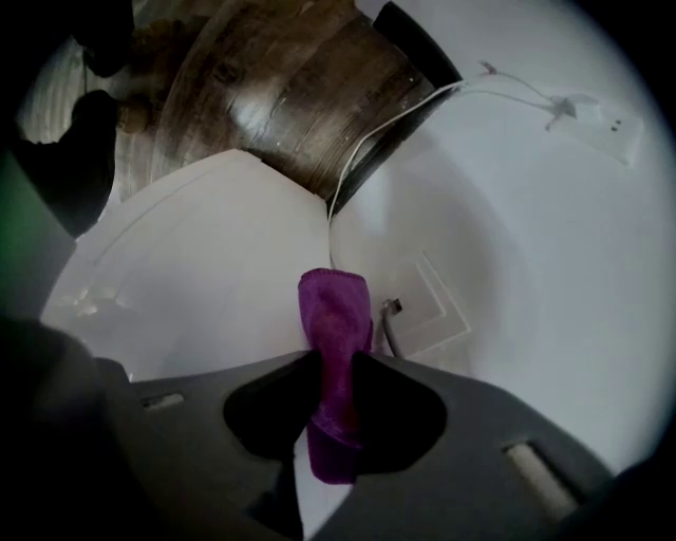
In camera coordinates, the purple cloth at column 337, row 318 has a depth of 10.4 centimetres.
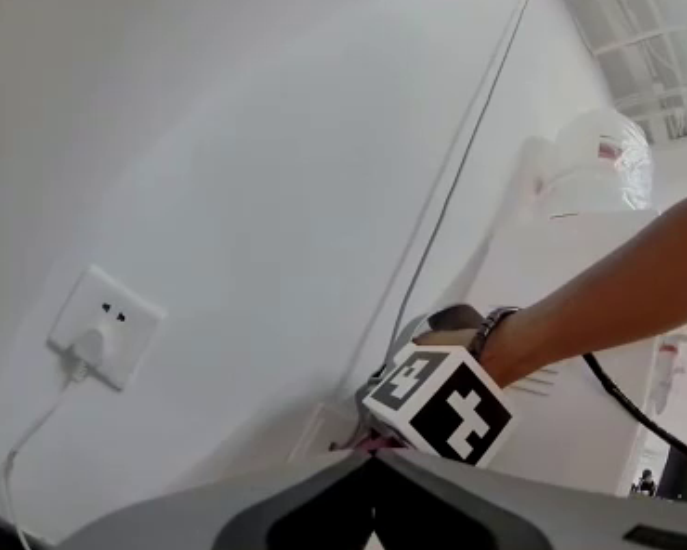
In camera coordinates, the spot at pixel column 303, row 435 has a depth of 30.1 centimetres.
